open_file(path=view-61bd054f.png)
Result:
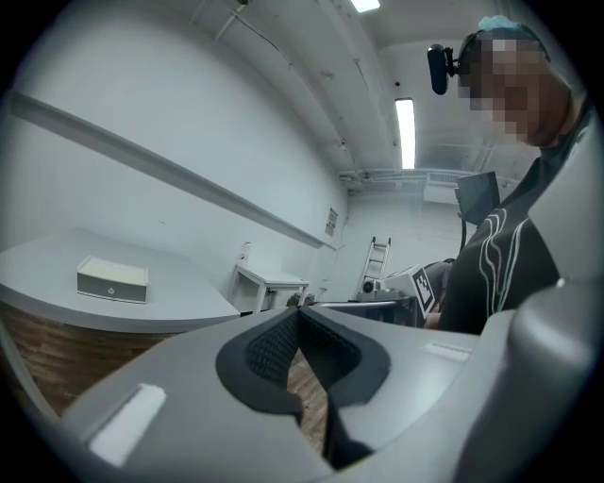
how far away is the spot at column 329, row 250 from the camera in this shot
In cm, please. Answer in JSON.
{"answer_cm": 304}
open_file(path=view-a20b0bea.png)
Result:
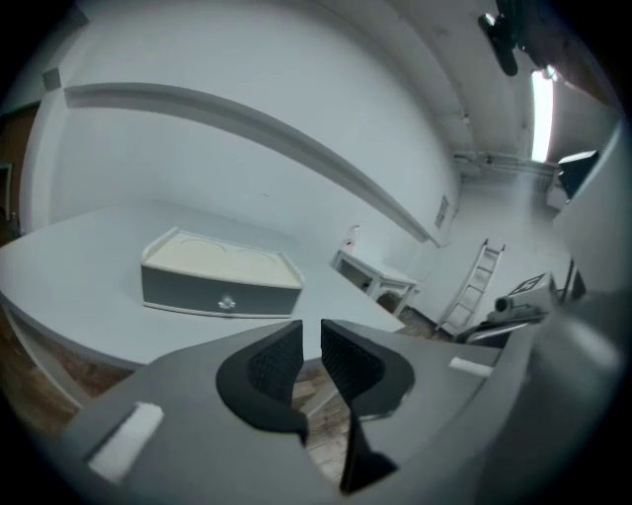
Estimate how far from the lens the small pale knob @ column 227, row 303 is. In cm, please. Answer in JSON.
{"answer_cm": 20}
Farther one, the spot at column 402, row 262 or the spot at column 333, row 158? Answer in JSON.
{"answer": "spot at column 402, row 262"}
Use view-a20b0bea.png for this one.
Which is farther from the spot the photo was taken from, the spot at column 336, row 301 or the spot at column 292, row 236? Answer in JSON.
{"answer": "spot at column 292, row 236"}
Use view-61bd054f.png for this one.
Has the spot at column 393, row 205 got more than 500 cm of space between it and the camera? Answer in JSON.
{"answer": false}
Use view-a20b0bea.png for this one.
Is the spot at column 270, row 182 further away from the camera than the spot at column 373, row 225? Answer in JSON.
{"answer": false}
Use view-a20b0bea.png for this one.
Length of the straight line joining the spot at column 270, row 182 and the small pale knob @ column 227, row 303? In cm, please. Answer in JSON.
{"answer_cm": 101}
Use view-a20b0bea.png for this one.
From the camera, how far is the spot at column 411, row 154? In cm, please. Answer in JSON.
{"answer_cm": 130}
